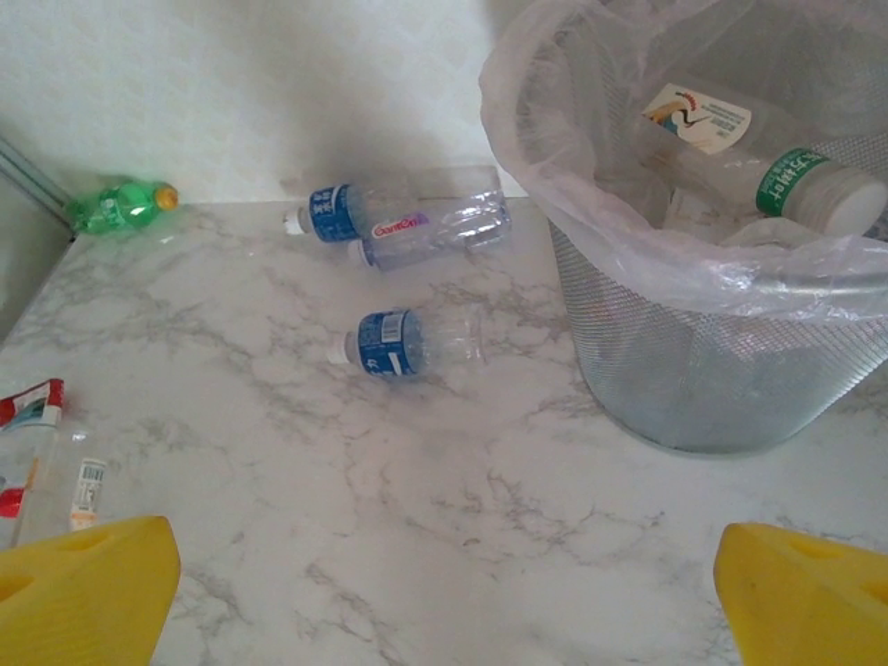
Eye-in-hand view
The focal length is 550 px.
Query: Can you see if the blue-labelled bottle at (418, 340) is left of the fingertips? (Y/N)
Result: Y
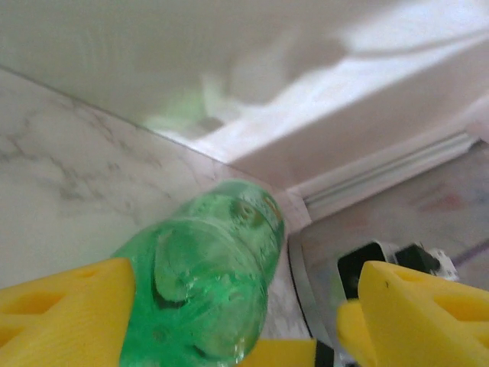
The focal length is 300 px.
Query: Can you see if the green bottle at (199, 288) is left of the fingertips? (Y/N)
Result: Y
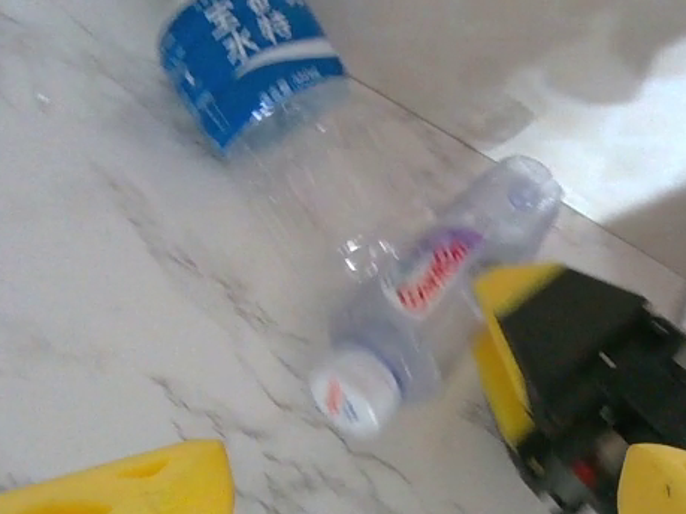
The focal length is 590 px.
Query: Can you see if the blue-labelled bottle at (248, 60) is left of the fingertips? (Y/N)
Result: Y
